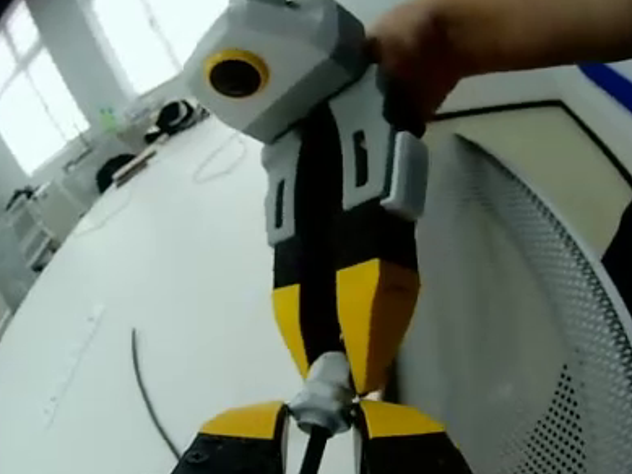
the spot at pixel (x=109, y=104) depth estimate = 241.5 cm.
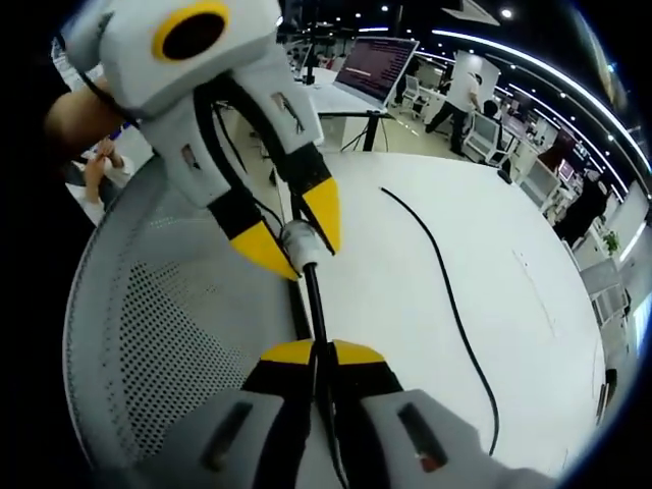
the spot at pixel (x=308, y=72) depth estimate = 104.6 cm.
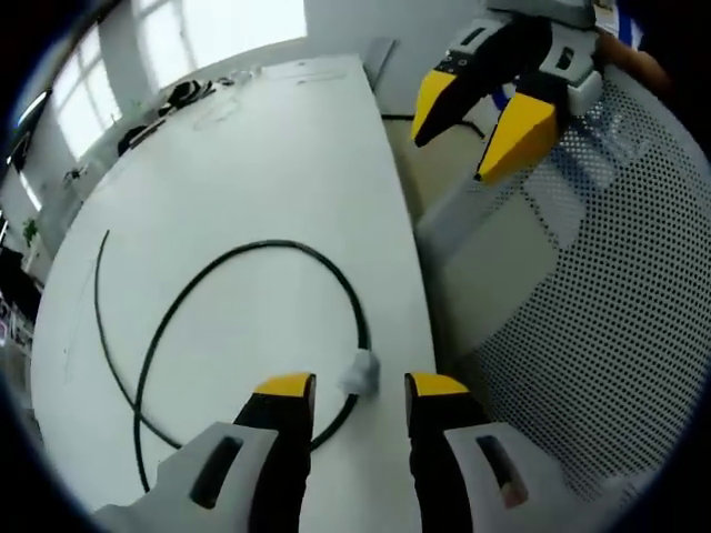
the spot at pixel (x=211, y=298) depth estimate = 19.3 cm.
